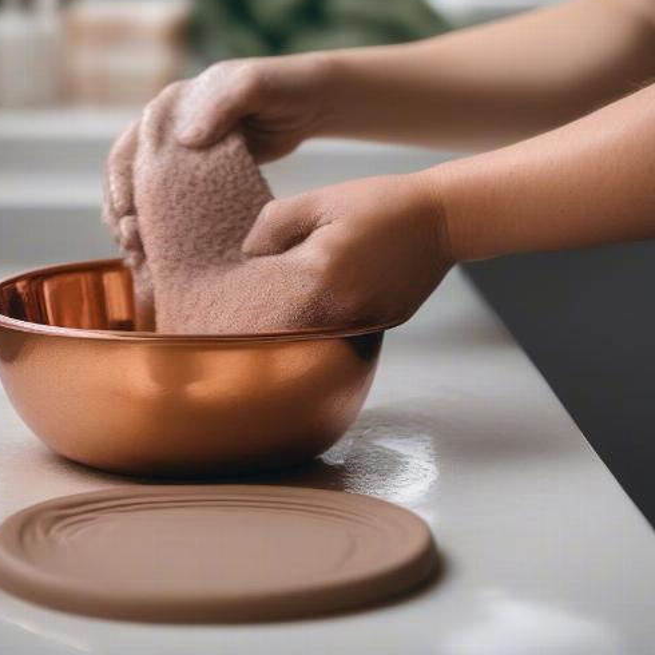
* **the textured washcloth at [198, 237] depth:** 54.0in.
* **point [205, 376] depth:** 49.3in.
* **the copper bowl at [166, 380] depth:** 49.3in.
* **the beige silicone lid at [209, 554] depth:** 45.3in.
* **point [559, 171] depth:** 51.8in.
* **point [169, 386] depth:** 49.4in.
